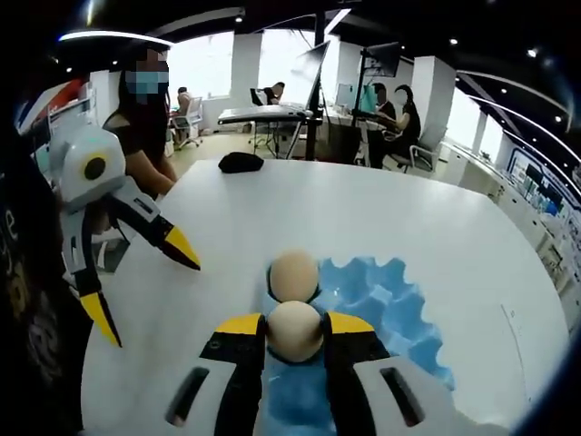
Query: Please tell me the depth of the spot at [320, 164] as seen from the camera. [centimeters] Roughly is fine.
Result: 45
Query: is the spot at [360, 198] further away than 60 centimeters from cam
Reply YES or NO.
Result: NO
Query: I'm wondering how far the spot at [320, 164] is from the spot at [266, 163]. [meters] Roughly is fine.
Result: 0.13
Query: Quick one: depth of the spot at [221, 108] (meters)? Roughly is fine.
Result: 3.56
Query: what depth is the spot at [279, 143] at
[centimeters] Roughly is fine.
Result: 217
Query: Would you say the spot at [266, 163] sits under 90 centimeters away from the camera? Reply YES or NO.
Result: YES
